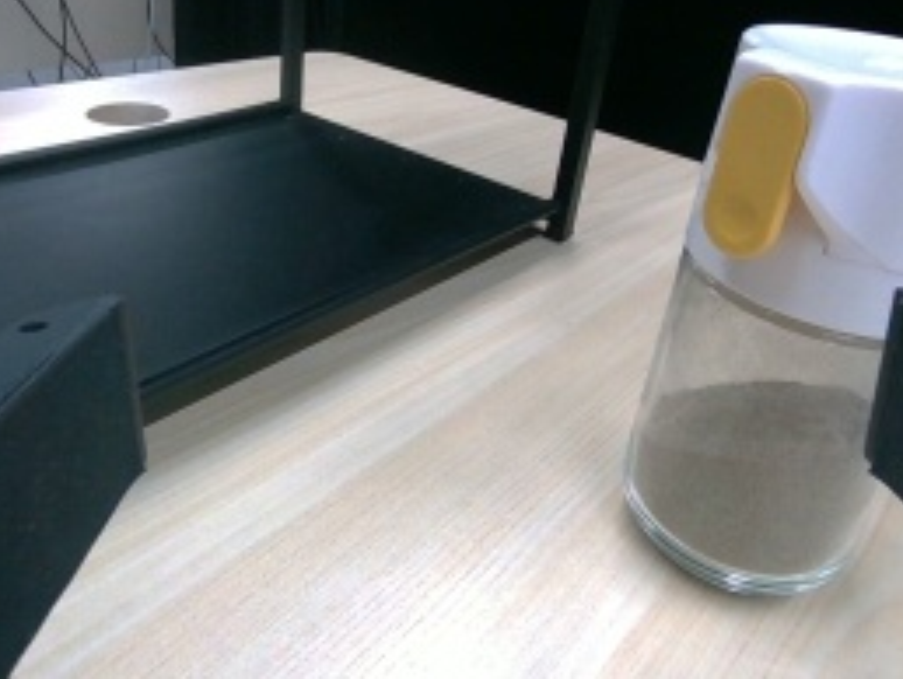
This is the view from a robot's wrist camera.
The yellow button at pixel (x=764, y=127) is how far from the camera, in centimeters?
11.3 cm
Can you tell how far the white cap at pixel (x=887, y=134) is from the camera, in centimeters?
10.7 cm
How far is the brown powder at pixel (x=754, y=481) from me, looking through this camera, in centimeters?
14.5 cm
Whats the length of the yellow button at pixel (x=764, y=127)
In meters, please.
0.027 m
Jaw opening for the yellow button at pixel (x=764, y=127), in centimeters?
1.2 cm
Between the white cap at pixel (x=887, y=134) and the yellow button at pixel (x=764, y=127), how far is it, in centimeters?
1.6 cm
